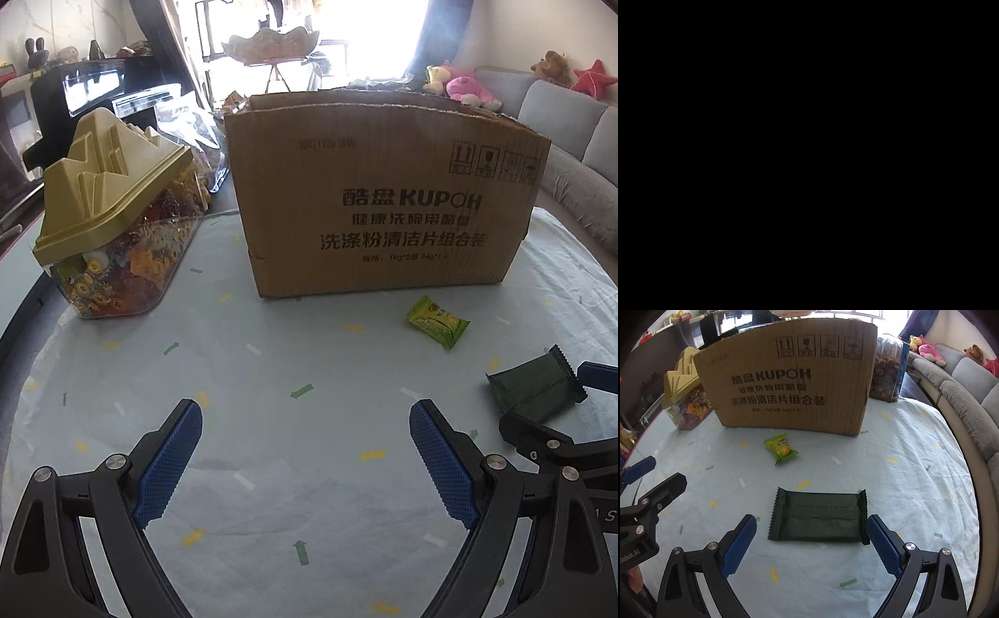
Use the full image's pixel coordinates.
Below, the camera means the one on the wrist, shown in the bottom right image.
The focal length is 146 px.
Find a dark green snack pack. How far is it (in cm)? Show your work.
Position in the image: (819, 518)
Opposite edges: (818, 542), (820, 492)
Size in pixels = √((820 − 818)² + (542 − 492)²) = 50 px
True size ≈ 4.7 cm
Depth = focal length × true size ÷ size in pixels = 146 × 4.7 ÷ 50 = 13.7 cm
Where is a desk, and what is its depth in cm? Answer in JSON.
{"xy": [904, 476], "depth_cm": 15.6}
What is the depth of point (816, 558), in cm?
11.6
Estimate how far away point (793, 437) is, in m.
0.20
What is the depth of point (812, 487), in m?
0.15
